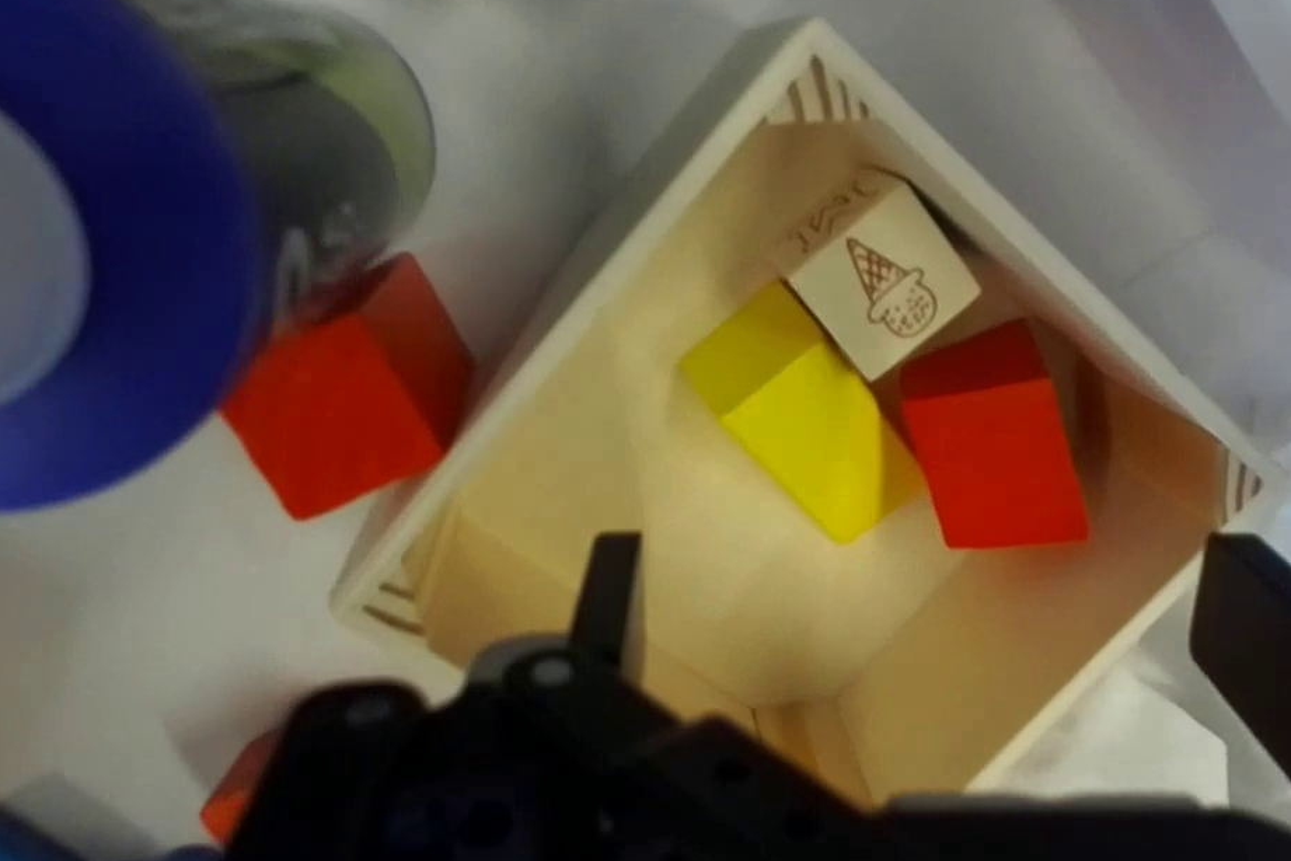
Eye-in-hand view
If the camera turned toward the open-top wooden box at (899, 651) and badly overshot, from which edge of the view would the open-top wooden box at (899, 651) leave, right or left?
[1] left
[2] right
1
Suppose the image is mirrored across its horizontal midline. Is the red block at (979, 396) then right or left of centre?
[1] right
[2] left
1
